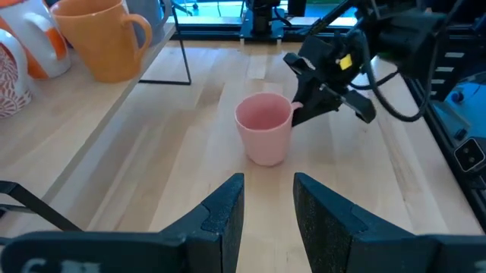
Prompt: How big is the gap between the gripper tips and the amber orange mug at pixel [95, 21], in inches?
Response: about 12.1 in

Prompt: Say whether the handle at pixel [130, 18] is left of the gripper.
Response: yes

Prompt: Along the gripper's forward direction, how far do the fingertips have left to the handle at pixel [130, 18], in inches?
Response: about 9.7 in

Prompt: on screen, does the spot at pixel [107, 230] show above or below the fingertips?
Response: below

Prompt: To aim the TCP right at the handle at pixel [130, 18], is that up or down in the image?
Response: up

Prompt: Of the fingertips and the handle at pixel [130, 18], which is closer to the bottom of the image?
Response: the fingertips

